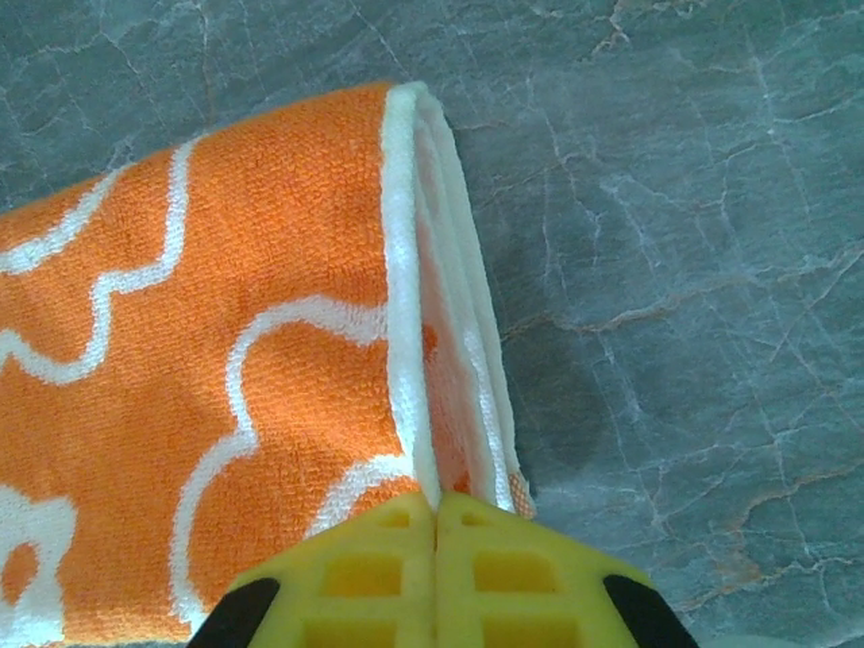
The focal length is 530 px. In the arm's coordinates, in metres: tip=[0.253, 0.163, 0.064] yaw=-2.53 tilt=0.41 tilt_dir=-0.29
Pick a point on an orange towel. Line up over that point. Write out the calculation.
Orange towel: at (250, 351)
Where the gripper would land: (459, 480)
Gap right in the picture ≈ -0.047 m
Gap up in the picture ≈ 0.025 m
Picture right, in the arm's axes = (cos(yaw), sin(yaw)) = (cos(-2.53), sin(-2.53)) = (-0.819, -0.574)
Picture up, in the arm's axes = (-sin(yaw), cos(yaw)) = (0.574, -0.819)
Move = gap right × picture right + gap up × picture up = -0.047 × (-0.819, -0.574) + 0.025 × (0.574, -0.819) = (0.053, 0.007) m
Target = tip + move = (0.253, 0.163) + (0.053, 0.007) = (0.306, 0.170) m
Length of the move = √(0.053² + 0.007²) = 0.053 m
Lined up before the move (within 0.02 m)? 0.053 ≥ 0.02, so no
